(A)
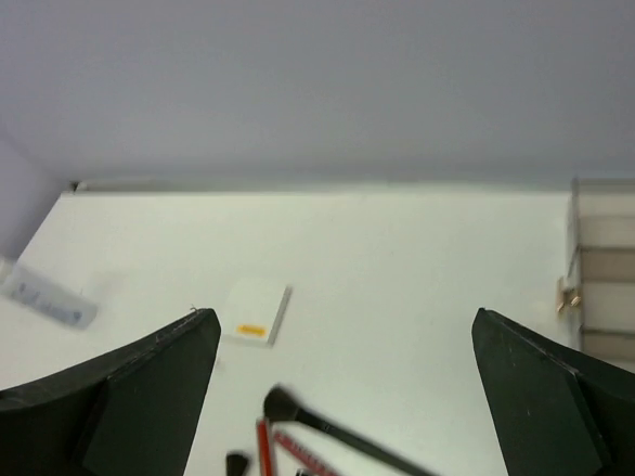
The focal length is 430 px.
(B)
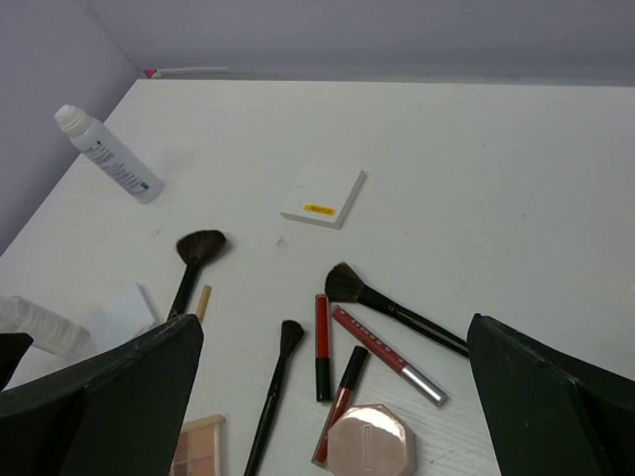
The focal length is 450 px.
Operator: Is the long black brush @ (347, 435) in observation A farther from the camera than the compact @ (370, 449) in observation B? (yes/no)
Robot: yes
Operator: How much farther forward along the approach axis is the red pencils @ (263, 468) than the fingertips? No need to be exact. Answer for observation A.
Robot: 3 cm
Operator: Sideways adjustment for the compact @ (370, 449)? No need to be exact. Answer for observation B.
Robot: right: 3 cm
